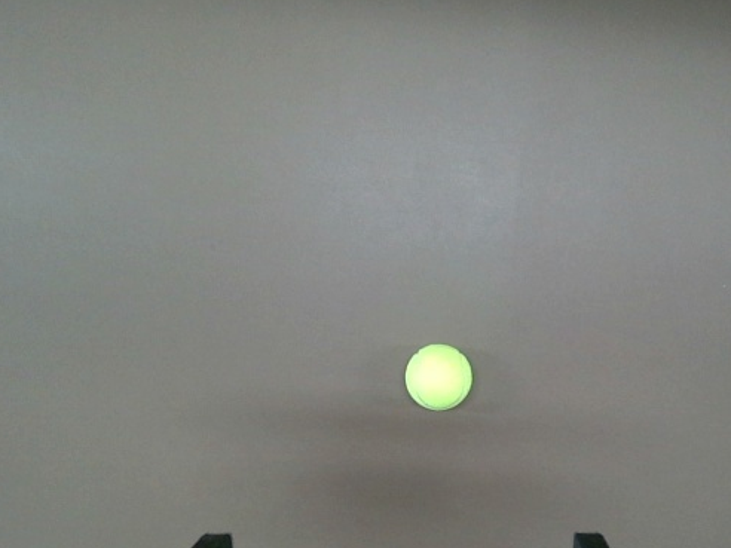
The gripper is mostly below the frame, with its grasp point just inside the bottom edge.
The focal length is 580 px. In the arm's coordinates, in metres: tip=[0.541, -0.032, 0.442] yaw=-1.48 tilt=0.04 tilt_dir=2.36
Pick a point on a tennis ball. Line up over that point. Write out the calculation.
Tennis ball: at (439, 377)
Where the gripper would land: (444, 337)
Offset right in the picture: about -0.005 m
Offset up in the picture: about -0.033 m
Picture right, in the arm's axes = (cos(yaw), sin(yaw)) = (cos(-1.48), sin(-1.48)) = (0.091, -0.996)
Picture up, in the arm's axes = (-sin(yaw), cos(yaw)) = (0.996, 0.091)
Move = offset right * picture right + offset up * picture up = -0.005 * (0.091, -0.996) + (-0.033) * (0.996, 0.091) = (-0.033, 0.002) m
Target = tip + move = (0.541, -0.032) + (-0.033, 0.002) = (0.508, -0.030) m
Distance to move = sqrt((-0.033)^2 + 0.002^2) = 0.033 m
Lined up already (within 0.02 m)? 0.033 >= 0.02, so no
